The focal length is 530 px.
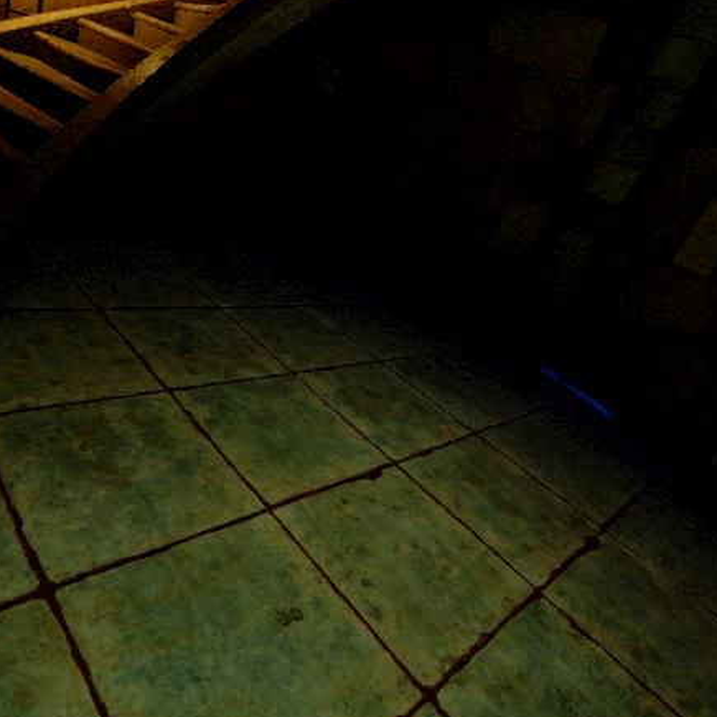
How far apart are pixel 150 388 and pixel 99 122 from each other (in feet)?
5.90

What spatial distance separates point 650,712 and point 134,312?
403 centimetres

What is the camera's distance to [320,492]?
3041 mm

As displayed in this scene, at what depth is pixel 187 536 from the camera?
7.80 feet

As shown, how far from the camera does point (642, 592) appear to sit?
342 centimetres

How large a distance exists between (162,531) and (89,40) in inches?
185

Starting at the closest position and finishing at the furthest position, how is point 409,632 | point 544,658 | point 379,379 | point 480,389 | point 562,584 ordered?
point 409,632 → point 544,658 → point 562,584 → point 379,379 → point 480,389

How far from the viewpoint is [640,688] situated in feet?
8.89

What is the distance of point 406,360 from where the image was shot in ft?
17.5

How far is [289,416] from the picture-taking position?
3615 millimetres

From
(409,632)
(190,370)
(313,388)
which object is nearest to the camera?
(409,632)

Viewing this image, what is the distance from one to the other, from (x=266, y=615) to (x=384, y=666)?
54 centimetres

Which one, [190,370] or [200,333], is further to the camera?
[200,333]

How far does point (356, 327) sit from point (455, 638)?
3.55 metres

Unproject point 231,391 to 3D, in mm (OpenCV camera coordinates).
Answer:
(-904, 238, 3605)

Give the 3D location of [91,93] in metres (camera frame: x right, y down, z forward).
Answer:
(-2.05, -2.02, 3.89)

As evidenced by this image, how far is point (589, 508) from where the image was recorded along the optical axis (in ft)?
13.5

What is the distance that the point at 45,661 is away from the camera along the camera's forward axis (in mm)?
1675

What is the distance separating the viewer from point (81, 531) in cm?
217

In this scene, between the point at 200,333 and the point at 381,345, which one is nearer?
the point at 200,333

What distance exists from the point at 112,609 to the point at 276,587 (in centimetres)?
71

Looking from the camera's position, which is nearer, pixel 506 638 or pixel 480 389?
pixel 506 638

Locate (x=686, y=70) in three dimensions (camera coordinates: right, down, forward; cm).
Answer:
(300, -266, 534)
